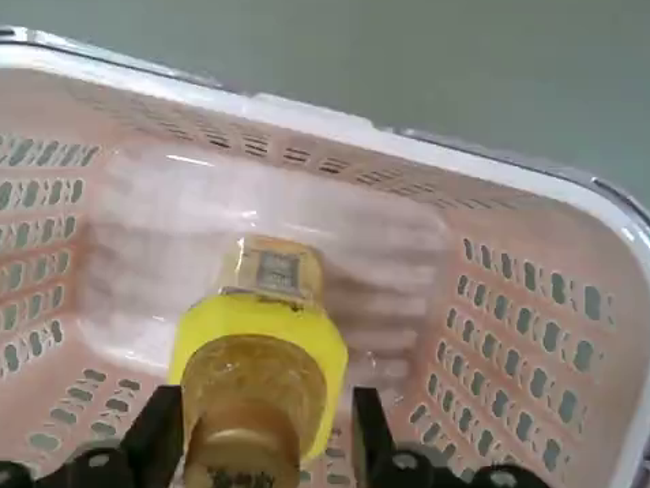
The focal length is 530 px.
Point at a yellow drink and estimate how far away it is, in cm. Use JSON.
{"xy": [263, 361], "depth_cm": 16.3}
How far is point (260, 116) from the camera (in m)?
0.17
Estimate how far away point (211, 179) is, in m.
0.33
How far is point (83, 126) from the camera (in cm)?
26.7
